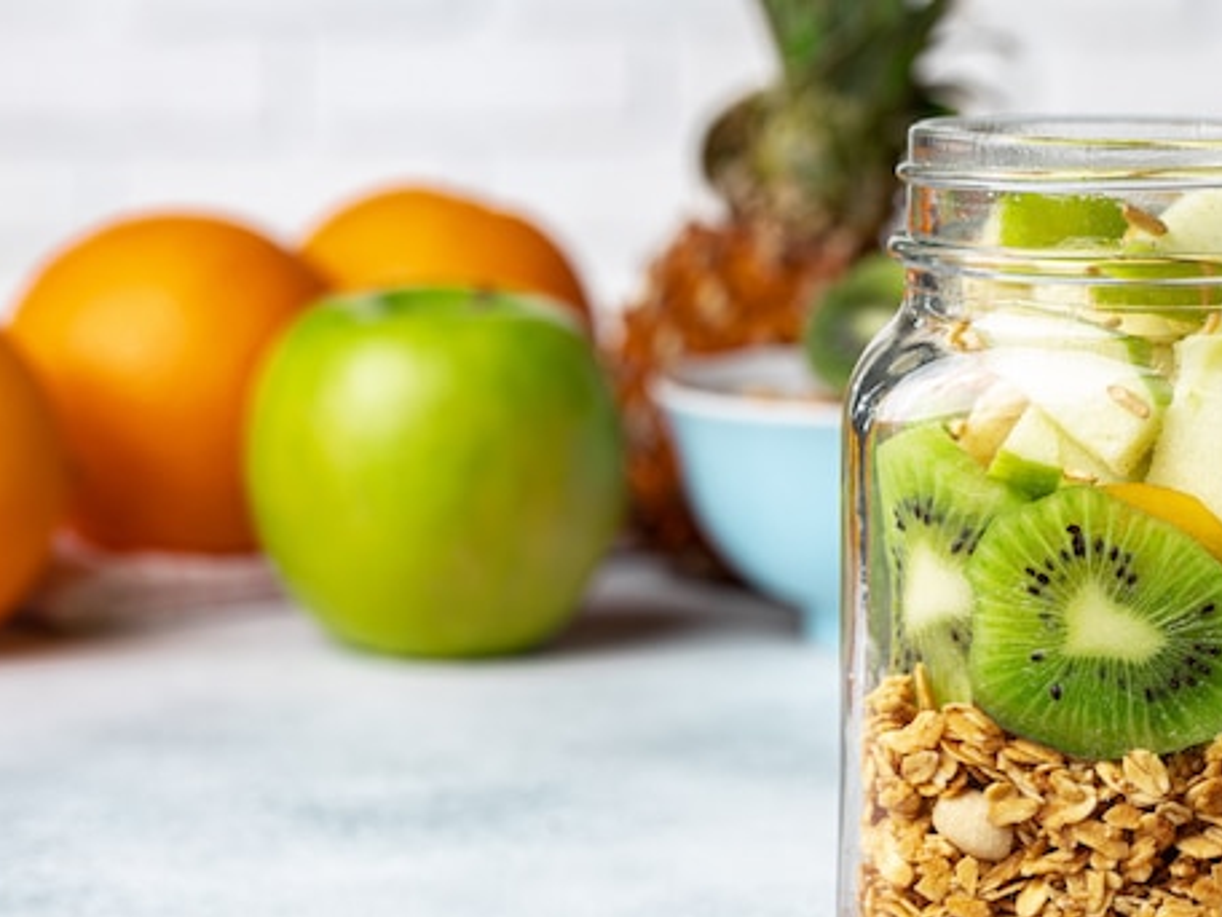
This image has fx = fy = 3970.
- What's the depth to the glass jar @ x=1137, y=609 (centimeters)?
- Estimated at 55.5 centimeters.
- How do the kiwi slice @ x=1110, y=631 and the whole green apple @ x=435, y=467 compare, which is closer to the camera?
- The closer one is the kiwi slice.
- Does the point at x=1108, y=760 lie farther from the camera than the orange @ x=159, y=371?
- No
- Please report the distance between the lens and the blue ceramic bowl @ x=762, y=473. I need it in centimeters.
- Looks like 82.8 centimeters.
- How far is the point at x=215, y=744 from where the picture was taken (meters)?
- About 0.761 meters.
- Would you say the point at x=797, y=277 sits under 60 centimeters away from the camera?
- No
